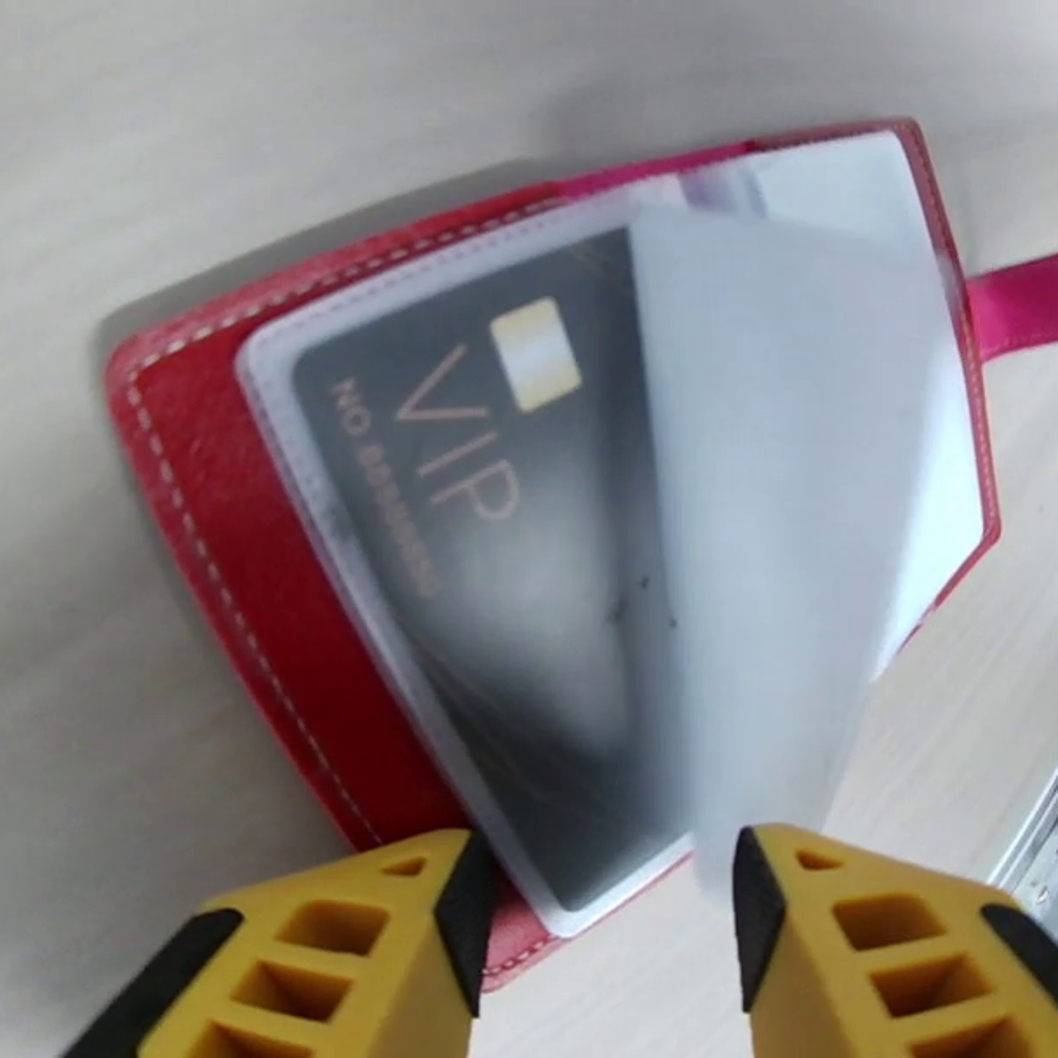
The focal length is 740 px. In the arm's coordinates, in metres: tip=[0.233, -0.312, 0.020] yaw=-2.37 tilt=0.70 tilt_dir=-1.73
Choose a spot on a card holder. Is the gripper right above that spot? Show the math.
Card holder: pixel (199, 486)
Going straight down, the gripper lands at: (568, 856)
Offset right in the picture ~ -0.045 m
Offset up in the picture ~ 0.054 m
Picture right, in the arm's axes = (cos(yaw), sin(yaw)) = (cos(-2.37), sin(-2.37)) = (-0.717, -0.697)
Picture up, in the arm's axes = (-sin(yaw), cos(yaw)) = (0.697, -0.717)
Move = offset right * picture right + offset up * picture up = -0.045 * (-0.717, -0.697) + 0.054 * (0.697, -0.717) = (0.070, -0.007) m
Target = tip + move = (0.233, -0.312) + (0.070, -0.007) = (0.303, -0.319) m
Distance to move = sqrt(0.070**2 + (-0.007)**2) = 0.070 m
Lined up (within 0.02 m)? 0.070 >= 0.02, so no
